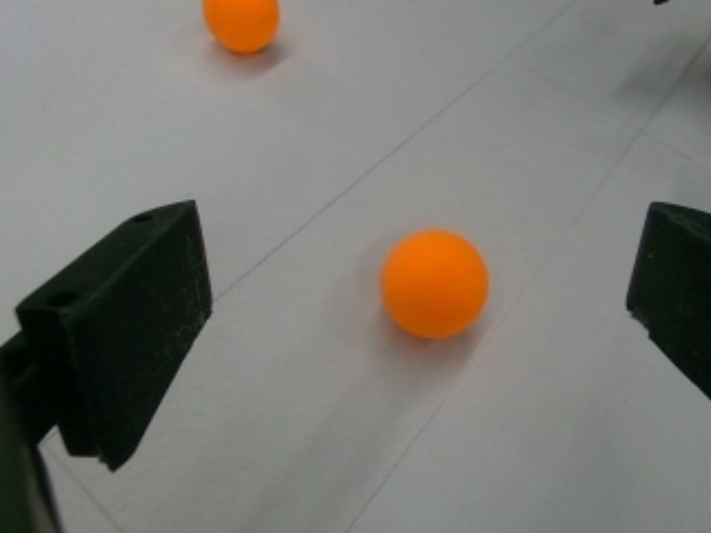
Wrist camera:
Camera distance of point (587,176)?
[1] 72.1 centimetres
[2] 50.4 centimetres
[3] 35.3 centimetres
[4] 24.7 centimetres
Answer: [4] 24.7 centimetres
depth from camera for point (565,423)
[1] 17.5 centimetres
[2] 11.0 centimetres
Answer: [1] 17.5 centimetres
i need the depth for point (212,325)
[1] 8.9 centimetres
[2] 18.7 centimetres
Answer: [2] 18.7 centimetres
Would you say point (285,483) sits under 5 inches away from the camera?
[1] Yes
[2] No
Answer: [2] No
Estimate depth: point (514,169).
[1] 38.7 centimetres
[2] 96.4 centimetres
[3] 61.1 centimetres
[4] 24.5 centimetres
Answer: [4] 24.5 centimetres
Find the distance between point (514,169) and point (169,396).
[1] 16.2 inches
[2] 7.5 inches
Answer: [2] 7.5 inches
